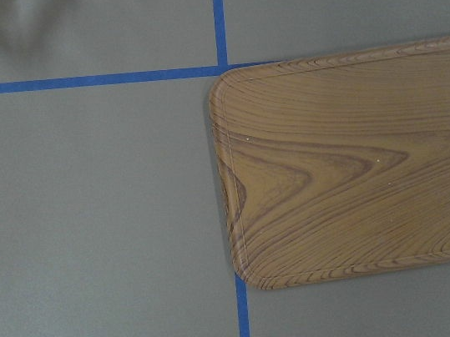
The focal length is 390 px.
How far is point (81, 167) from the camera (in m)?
0.39
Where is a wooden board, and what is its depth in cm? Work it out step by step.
Location: (342, 148)
Edge pixels: (335, 56), (368, 273)
Span in pixels = √((368 - 335)² + (273 - 56)²) = 219 px
Actual span ≈ 21.2 cm
Depth = focal length · actual span / span in pixels = 390 · 21.2 / 219 = 37.8 cm
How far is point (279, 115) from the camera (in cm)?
37.5
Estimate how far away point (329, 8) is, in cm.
38.8
